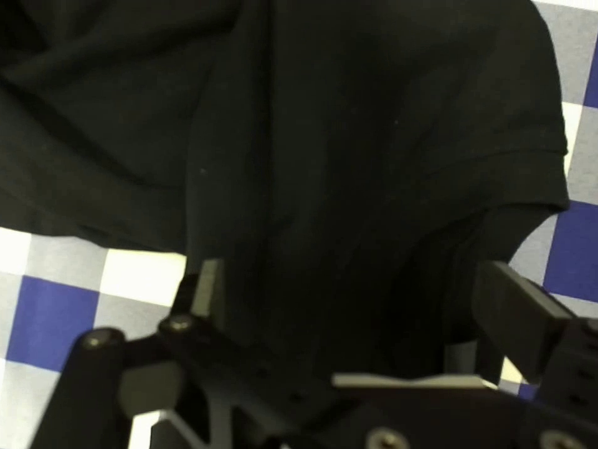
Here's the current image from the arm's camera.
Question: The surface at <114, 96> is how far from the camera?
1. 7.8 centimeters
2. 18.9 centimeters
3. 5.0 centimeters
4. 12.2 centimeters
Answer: 2

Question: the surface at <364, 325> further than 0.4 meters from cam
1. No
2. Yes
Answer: 1

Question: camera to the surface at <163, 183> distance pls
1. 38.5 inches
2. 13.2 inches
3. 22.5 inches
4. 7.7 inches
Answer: 4

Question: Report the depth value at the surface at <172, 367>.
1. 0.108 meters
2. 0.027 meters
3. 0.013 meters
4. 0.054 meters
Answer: 1

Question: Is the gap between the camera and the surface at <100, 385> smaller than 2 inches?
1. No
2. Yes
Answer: 1

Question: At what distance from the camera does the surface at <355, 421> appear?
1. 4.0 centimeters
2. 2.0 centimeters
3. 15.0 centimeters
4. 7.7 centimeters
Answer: 4

